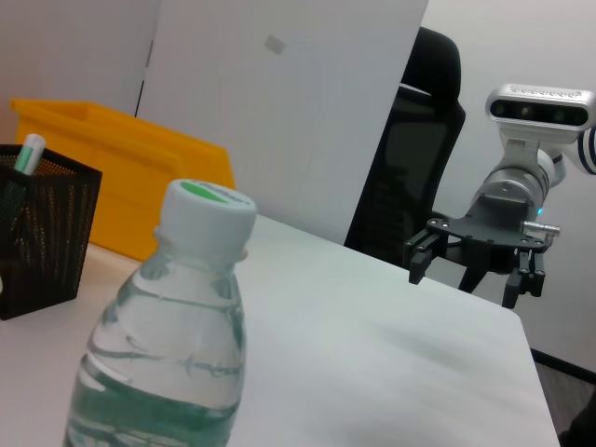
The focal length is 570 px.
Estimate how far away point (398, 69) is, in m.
0.861
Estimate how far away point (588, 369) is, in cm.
270.9
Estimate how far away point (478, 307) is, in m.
0.776
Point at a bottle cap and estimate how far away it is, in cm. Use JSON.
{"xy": [208, 219], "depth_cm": 18.3}
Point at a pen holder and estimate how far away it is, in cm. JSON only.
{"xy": [48, 205], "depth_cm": 40.9}
